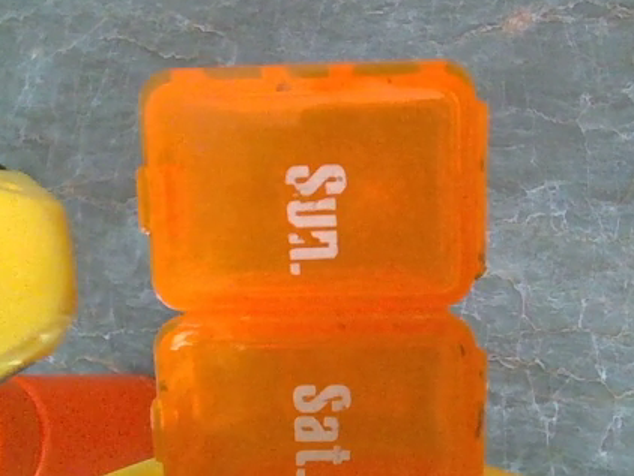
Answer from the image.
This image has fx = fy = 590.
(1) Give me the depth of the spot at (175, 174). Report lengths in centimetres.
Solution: 6.9 centimeters
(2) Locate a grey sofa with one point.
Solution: not found
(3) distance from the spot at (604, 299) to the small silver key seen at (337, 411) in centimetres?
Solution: can't see any small silver key
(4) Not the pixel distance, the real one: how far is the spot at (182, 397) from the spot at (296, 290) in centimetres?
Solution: 1.9 centimeters
